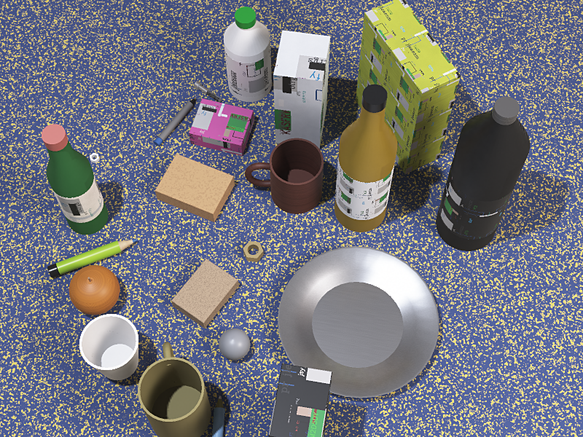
Operator: Please tell me the depth of the bottle at (248,57) as seen from the camera.
Robot: 1.42 metres.
Operator: How far is pixel (7,43) from me, looking through this camera?
Robot: 1.58 metres.
Operator: Find the distance between the marker at (174,122) and the bottle at (248,57).
Robot: 0.16 metres.
